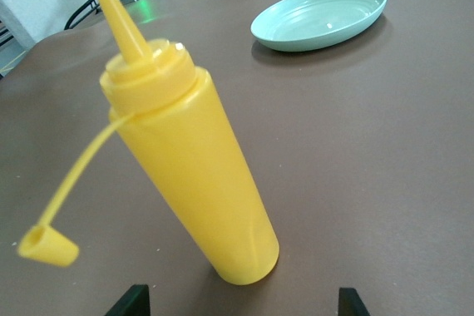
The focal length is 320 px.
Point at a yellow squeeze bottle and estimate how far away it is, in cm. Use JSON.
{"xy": [167, 109], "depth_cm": 12.2}
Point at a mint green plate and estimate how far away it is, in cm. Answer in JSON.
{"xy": [318, 17], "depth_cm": 49.4}
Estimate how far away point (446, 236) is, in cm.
20.1
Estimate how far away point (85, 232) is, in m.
0.298
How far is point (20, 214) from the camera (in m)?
0.349
